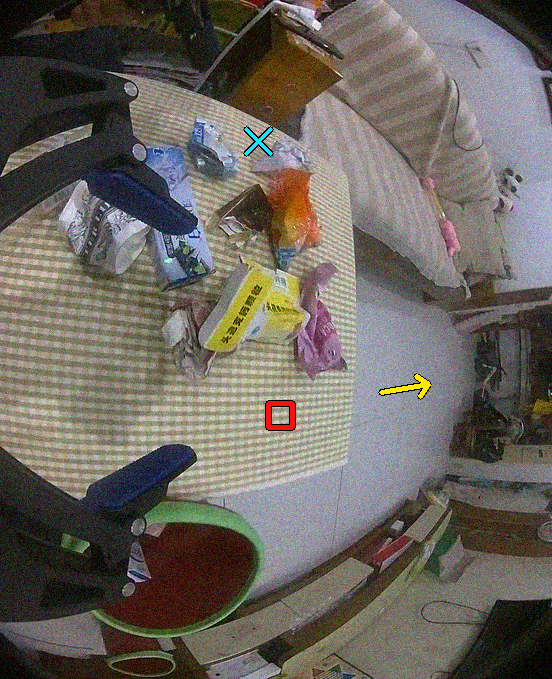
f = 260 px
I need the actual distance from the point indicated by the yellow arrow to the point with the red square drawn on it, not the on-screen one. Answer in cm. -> Roughly 184.7 cm.
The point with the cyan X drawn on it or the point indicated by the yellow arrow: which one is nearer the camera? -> The point with the cyan X drawn on it.
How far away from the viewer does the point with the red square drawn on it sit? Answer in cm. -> Roughly 30.3 cm.
